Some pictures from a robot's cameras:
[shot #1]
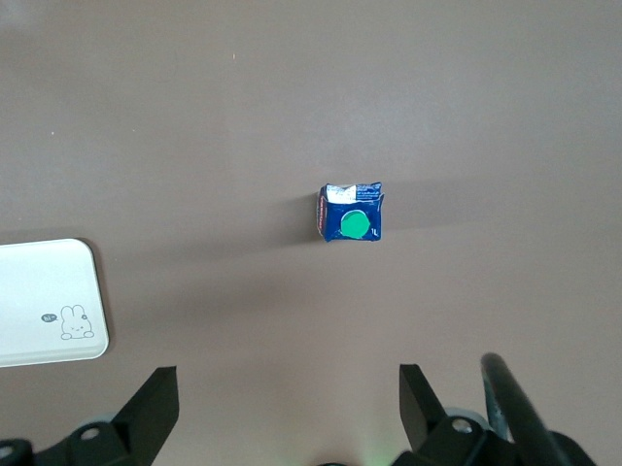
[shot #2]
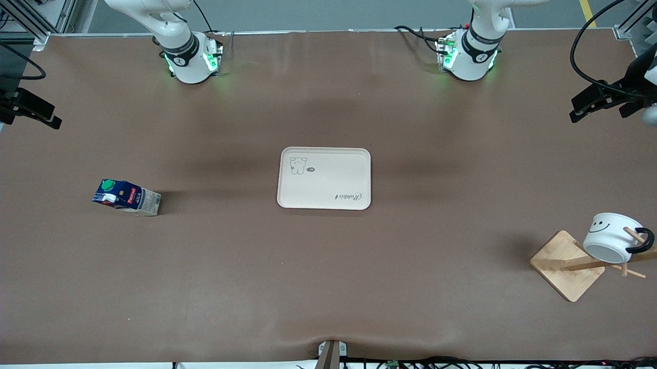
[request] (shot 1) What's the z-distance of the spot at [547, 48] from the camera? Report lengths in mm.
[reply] I'd estimate 587 mm.
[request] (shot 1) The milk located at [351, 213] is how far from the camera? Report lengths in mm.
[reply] It's roughly 432 mm from the lens.
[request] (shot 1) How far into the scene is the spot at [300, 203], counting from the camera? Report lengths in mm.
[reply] Close to 632 mm.
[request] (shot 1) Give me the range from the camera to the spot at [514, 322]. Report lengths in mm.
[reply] It's 663 mm away.
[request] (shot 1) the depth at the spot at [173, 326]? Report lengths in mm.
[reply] The depth is 670 mm.
